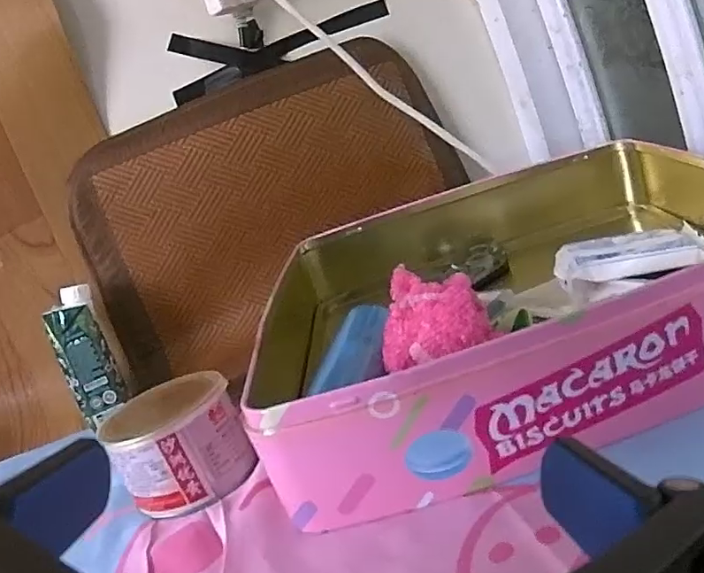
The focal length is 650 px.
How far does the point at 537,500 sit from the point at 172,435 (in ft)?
0.62

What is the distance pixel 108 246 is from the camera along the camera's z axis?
1.875 feet

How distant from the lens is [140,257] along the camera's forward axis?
579 mm

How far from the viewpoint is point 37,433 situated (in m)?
0.59

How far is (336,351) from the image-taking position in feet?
1.14

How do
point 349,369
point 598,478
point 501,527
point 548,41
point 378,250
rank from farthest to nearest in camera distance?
point 548,41 > point 378,250 > point 349,369 > point 501,527 > point 598,478

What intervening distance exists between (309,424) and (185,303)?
0.36 metres

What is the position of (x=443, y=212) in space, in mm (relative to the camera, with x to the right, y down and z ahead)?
(77, -61, 547)

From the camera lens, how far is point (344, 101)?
602 millimetres

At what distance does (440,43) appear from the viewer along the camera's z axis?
2.133 ft

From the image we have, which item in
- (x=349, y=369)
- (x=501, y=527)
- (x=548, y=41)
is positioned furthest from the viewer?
(x=548, y=41)

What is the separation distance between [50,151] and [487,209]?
39.5cm

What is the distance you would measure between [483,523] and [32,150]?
504 mm

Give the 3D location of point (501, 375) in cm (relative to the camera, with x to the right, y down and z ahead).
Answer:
(6.0, 3.5, 25.9)

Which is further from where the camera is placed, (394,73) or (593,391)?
(394,73)

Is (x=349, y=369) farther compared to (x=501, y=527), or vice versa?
(x=349, y=369)

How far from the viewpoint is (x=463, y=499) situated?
27.4cm

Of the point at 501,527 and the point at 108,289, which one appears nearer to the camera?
the point at 501,527

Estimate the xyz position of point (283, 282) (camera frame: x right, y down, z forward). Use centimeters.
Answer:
(-4.7, -0.3, 45.2)

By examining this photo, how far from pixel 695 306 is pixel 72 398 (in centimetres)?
54.7

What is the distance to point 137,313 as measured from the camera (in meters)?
0.59

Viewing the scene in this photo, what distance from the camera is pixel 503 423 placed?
26.6 centimetres

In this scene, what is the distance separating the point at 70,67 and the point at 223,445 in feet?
1.27
